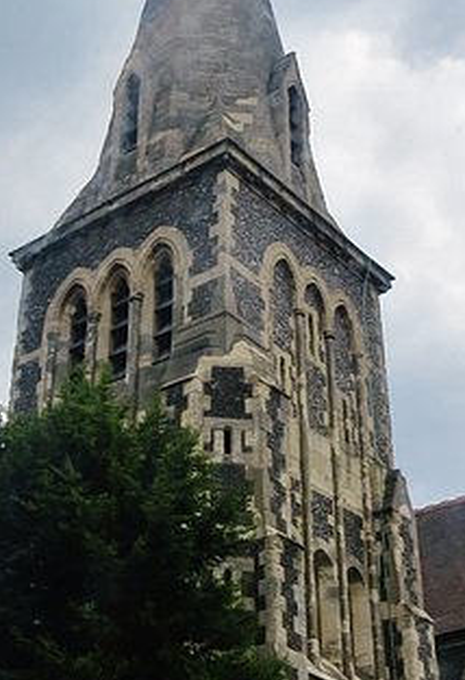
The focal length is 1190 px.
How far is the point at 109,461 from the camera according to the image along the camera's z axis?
13.2 m

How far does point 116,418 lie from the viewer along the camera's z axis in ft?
45.3

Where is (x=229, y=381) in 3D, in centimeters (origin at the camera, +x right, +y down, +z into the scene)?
(-5, 62, 1778)

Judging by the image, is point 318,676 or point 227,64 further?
point 227,64

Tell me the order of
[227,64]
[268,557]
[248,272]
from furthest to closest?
1. [227,64]
2. [248,272]
3. [268,557]

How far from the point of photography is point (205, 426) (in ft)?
56.6

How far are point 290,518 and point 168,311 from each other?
193 inches

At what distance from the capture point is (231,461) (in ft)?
55.6

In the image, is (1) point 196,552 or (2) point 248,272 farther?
(2) point 248,272

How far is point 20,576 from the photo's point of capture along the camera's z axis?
12.5 metres

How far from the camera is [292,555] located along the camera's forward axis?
16.6 meters

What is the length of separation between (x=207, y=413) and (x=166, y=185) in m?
5.57

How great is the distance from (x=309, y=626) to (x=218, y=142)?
27.6 ft

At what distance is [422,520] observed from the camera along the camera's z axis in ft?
85.2

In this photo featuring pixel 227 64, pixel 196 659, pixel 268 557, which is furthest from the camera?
pixel 227 64

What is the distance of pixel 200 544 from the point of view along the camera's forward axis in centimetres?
1322

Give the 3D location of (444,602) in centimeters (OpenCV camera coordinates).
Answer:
(410, 510, 2255)

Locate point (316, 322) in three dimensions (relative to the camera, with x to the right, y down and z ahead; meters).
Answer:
(1.52, -0.31, 21.59)

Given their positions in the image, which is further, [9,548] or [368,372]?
[368,372]

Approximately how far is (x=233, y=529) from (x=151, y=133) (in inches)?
460

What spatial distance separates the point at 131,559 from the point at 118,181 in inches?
488

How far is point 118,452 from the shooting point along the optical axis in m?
13.5

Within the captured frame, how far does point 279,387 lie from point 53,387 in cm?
496
